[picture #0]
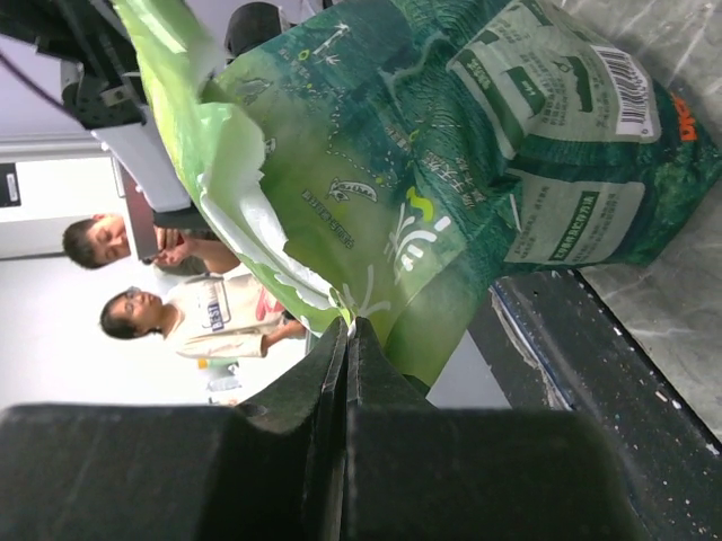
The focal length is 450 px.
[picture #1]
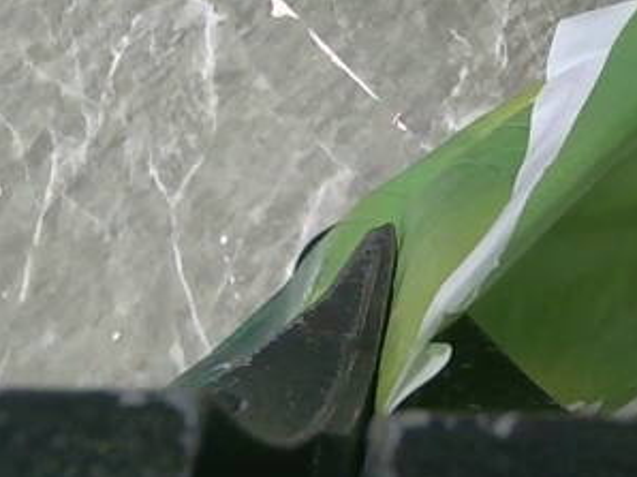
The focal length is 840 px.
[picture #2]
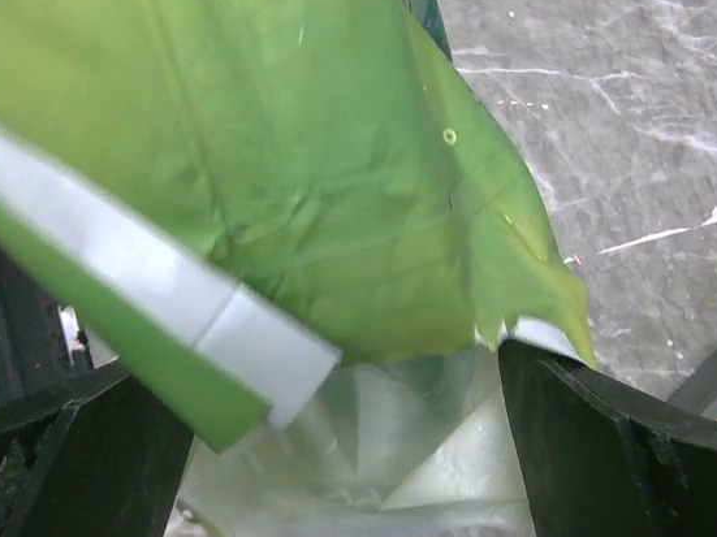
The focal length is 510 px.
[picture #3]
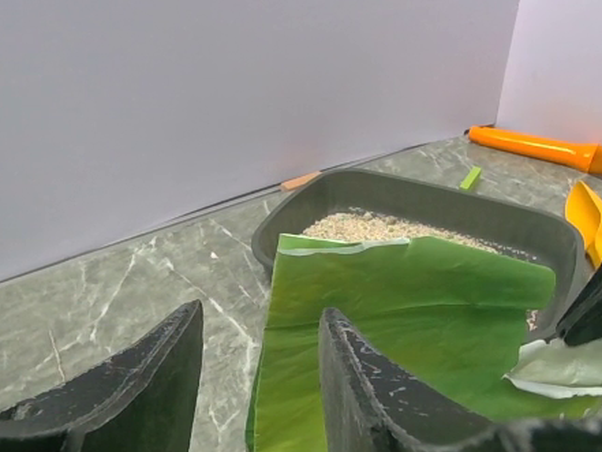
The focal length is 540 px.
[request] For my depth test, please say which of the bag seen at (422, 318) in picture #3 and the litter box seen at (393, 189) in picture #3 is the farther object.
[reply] litter box
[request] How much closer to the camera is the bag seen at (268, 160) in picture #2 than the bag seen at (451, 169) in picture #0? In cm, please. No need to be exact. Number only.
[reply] 6
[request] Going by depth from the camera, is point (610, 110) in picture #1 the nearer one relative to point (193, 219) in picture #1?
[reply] Yep.
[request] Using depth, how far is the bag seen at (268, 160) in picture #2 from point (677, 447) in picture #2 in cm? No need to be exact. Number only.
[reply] 7
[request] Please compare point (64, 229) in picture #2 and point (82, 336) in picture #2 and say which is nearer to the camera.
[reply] point (64, 229) in picture #2
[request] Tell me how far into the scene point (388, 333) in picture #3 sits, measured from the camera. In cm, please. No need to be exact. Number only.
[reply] 21
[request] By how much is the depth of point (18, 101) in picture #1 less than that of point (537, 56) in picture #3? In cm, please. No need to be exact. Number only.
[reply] 46
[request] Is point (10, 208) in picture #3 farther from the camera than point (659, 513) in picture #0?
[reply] Yep.
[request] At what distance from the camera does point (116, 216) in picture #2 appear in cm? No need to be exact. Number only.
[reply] 8
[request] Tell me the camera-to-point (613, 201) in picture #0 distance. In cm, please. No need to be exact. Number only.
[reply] 17
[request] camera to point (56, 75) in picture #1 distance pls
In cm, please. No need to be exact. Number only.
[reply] 48
